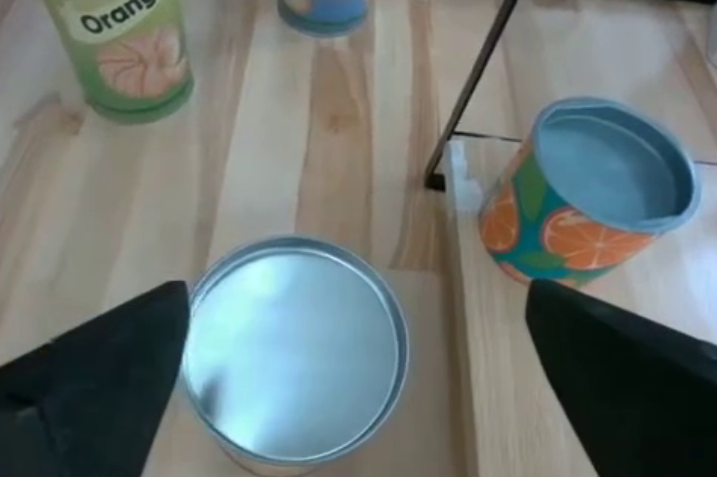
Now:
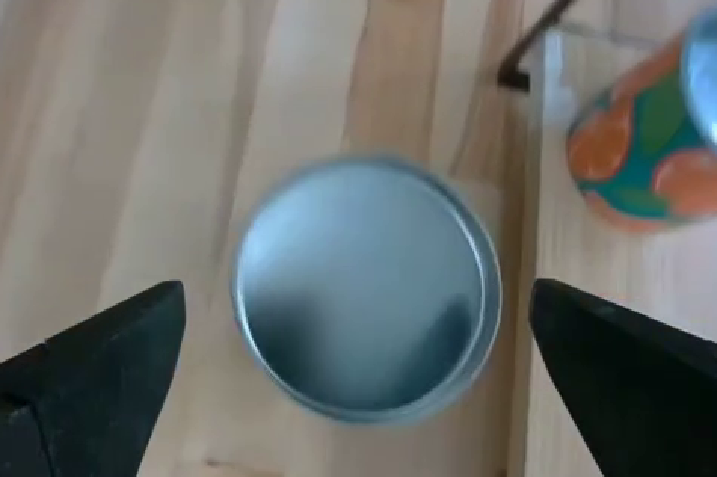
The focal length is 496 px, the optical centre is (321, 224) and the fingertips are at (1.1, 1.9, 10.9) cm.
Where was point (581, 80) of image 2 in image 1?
[484, 175]
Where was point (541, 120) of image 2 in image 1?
[455, 210]
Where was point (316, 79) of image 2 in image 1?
[267, 199]
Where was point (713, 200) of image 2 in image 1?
[592, 250]
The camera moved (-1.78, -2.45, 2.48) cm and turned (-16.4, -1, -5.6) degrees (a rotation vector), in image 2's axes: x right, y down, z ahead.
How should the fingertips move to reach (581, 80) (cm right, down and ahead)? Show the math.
In image 1: (484, 175)
Lens distortion: small
With the camera's turn undone = (484, 175) rotated by (16.4, 1, 5.6) degrees = (517, 41)
Disparity in x = 517 - 581 = -64 px
Pixels from centre = 517 - 321 = 196 px
Depth = (focal length · move right - pixels from centre · move ahead) / disparity = (496 · (-1.78) - 196 · 2.48) / (-64) = (-882.88 - 486.08) / (-64) = -1368.96 / (-64) = 21.4 cm
Right of the camera ≈ 11.4 cm
Down from the camera ≈ -6.3 cm
From the fingertips = (right, down, depth) - fingertips = (11.4, -6.3, 21.4) - (1.1, 1.9, 10.9) = (10.3, -8.2, 10.5) cm
Would closing now pinch that exact spot? no
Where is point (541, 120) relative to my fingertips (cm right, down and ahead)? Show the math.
In image 1: (455, 210)
Lens distortion: small
With the camera's turn undone = (455, 210) rotated by (16.4, 1, 5.6) degrees = (479, 77)
Disparity in x = 479 - 541 = -62 px
Pixels from centre = 479 - 321 = 158 px
Depth = (focal length · move right - pixels from centre · move ahead) / disparity = (496 · (-1.78) - 158 · 2.48) / (-62) = (-882.88 - 391.84) / (-62) = -1274.72 / (-62) = 20.6 cm
Right of the camera = (x - centre x) · depth / focal length = (541 - 321) · 20.6 / 496 = 9.1 cm
Down from the camera = (y - centre y) · depth / focal length = (120 - 224) · 20.6 / 496 = -4.3 cm
From the fingertips = (right, down, depth) - fingertips = (9.1, -4.3, 20.6) - (1.1, 1.9, 10.9) = (8.0, -6.2, 9.7) cm
Would closing now pinch that exact spot? no
